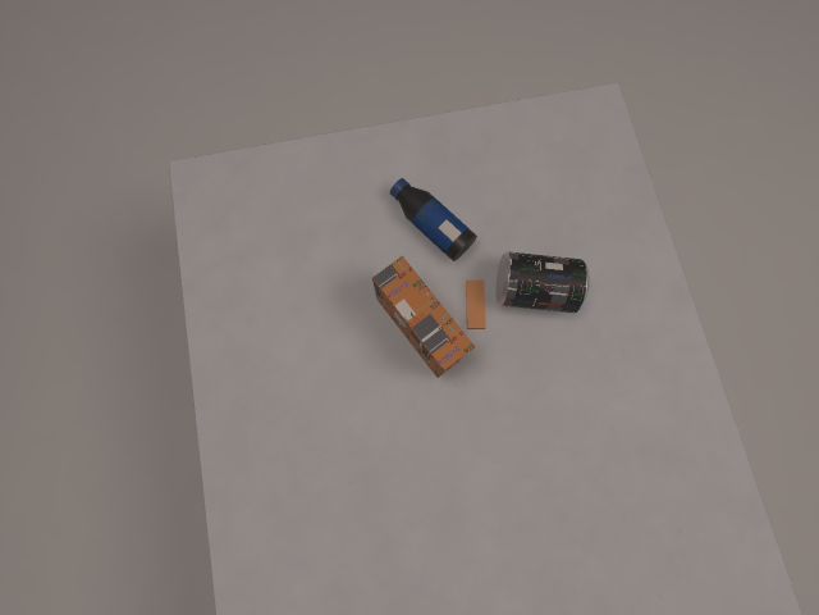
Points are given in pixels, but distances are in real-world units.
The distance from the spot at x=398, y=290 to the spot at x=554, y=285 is 207 millimeters.
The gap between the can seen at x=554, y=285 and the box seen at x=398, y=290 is 80 millimeters.
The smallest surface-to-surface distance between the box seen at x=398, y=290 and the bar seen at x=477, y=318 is 30 millimeters.
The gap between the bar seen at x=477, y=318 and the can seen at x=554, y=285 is 16 millimeters.
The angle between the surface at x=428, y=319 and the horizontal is 0 deg.
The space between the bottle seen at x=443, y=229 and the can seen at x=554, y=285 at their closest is 45 millimeters.
